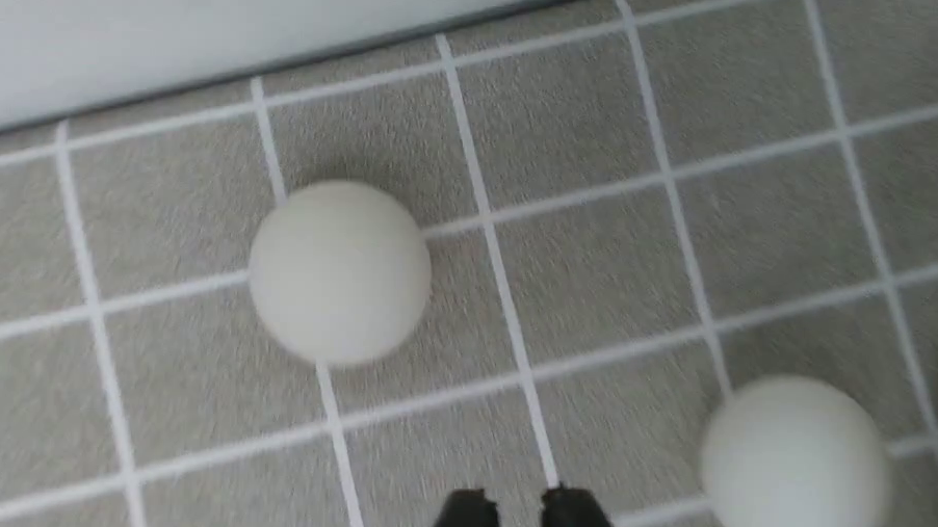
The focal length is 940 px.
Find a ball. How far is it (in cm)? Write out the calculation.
Location: (341, 260)
Edges: (340, 181), (340, 365)
Span in the image = 365 − 181 = 184 px
True span ≈ 4.2 cm
Distance from the camera = focal length × true span / span in the image = 940 × 4.2 / 184 = 21.5 cm
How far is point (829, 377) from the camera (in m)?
0.240
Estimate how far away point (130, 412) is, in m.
0.225
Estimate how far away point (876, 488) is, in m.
0.205
